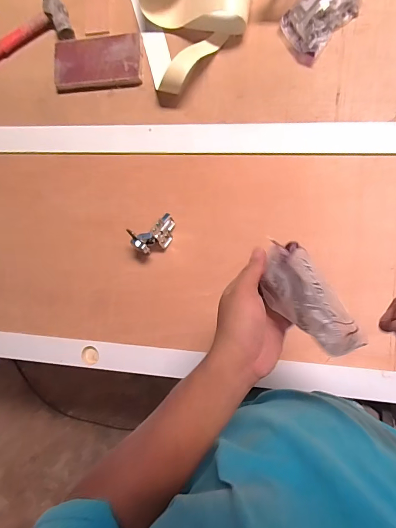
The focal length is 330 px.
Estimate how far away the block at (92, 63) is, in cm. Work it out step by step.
Endpoints: (53, 67), (142, 58)
Real span: about 16.7 cm
Span in the image = sqrt((142 - 53)^2 + (67 - 58)^2) = 89 px
Distance = focal length * real span / span in the image = 330 * 16.7 / 89 = 61.9 cm
